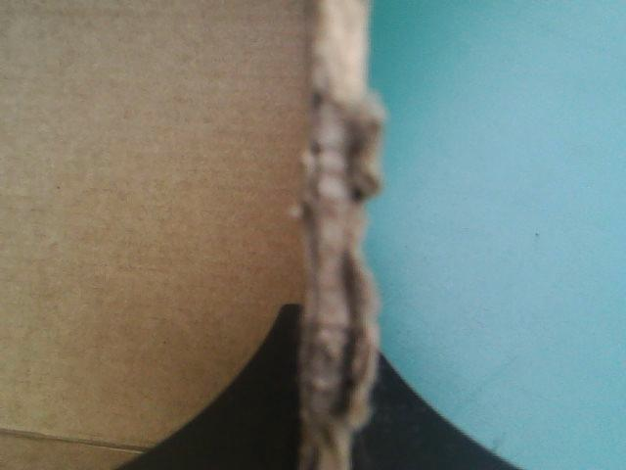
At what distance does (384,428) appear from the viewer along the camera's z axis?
0.070m

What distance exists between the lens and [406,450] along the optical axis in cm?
6.3

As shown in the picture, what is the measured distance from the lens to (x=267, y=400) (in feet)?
0.252

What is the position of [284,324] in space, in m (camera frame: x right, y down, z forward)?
(-0.006, 0.024, 0.105)

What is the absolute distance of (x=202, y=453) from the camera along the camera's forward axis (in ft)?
0.202

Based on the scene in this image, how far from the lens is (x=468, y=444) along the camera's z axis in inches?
2.60

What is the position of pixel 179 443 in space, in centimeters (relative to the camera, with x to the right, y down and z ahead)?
(-1.7, 3.0, 6.4)

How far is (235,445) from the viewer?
0.210ft

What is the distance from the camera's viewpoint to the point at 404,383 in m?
0.084

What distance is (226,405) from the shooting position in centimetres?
7.5

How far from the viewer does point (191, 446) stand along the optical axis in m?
0.063

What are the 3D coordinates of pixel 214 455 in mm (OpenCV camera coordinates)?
(-12, 30, 61)
